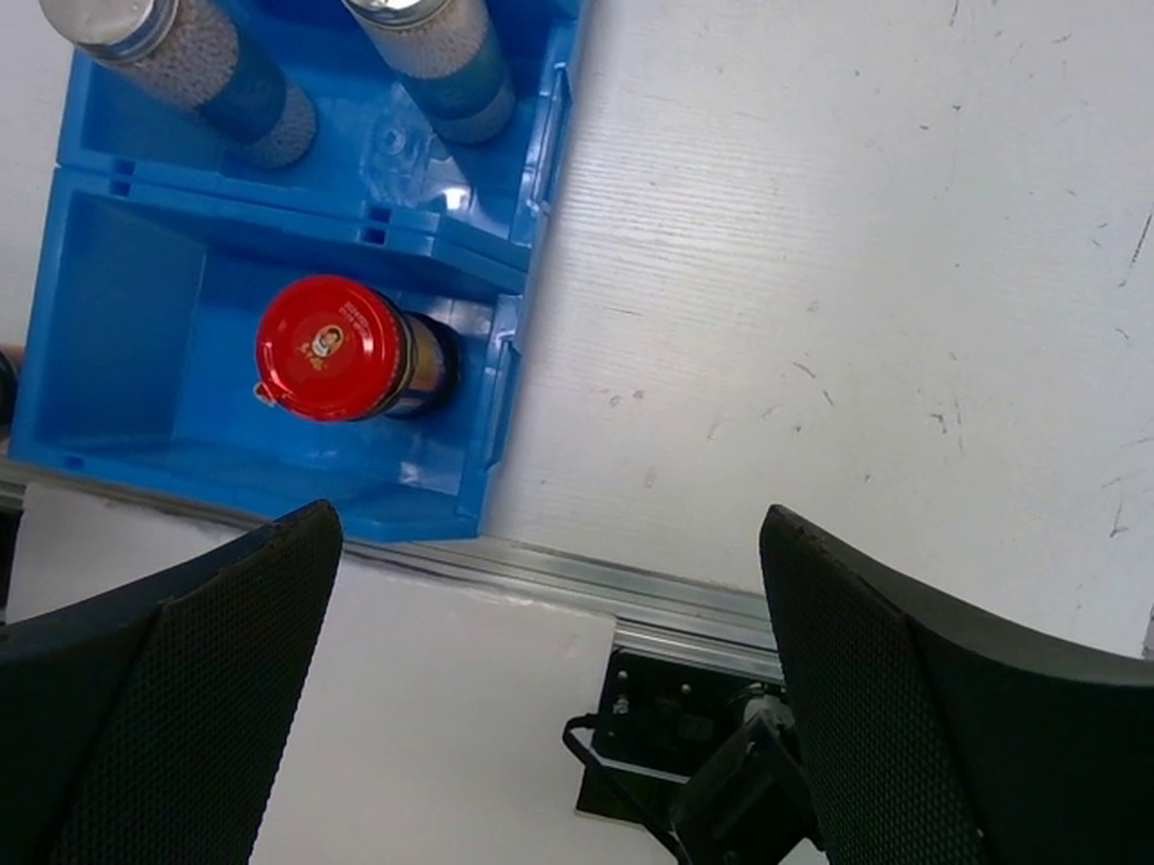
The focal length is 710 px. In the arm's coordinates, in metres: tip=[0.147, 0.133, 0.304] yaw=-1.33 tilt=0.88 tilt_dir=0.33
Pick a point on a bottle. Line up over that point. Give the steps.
Bottle: pixel (177, 49)
Where the gripper would land: (618, 462)
Error right in the image ~ -0.201 m
Error up in the image ~ 0.196 m
Image right, in the arm's axes = (cos(yaw), sin(yaw)) = (cos(-1.33), sin(-1.33)) = (0.238, -0.971)
Image up, in the arm's axes = (-sin(yaw), cos(yaw)) = (0.971, 0.238)
Move = error right * image right + error up * image up = -0.201 * (0.238, -0.971) + 0.196 * (0.971, 0.238) = (0.142, 0.242) m
Target = tip + move = (0.147, 0.133) + (0.142, 0.242) = (0.289, 0.375) m
Length of the move = sqrt(0.142**2 + 0.242**2) = 0.281 m
Lined up before the move (within 0.02 m)? 0.281 >= 0.02, so no
